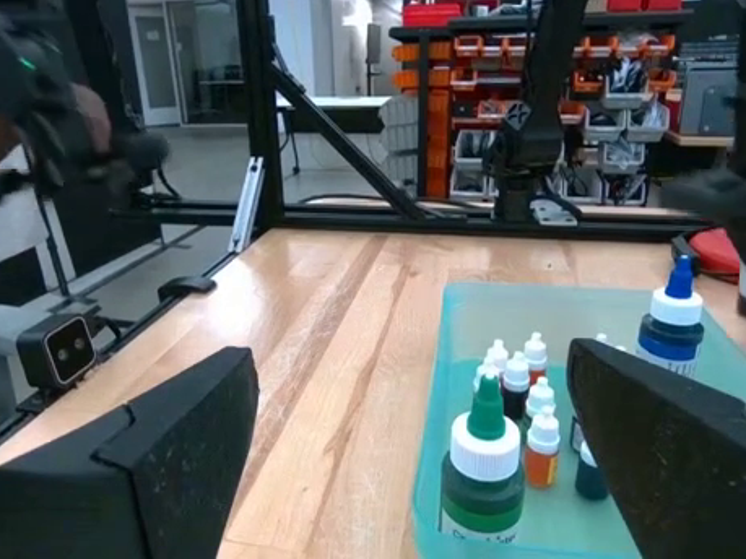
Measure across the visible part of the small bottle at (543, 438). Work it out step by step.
True size ≈ 4.5 cm
Edge pixels: (537, 486), (547, 407)
Size in pixels = √((547 - 537)² + (486 - 407)²) = 80 px
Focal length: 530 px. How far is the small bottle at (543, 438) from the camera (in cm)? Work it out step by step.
Distance = focal length · true size / size in pixels = 530 · 4.5 / 80 = 29.8 cm
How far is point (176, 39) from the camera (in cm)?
426.4
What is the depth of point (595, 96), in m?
1.963
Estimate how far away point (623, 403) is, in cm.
8.7
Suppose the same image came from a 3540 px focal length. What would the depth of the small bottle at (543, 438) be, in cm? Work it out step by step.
Distance = focal length · true size / size in pixels = 3540 · 4.5 / 80 = 199.1 cm
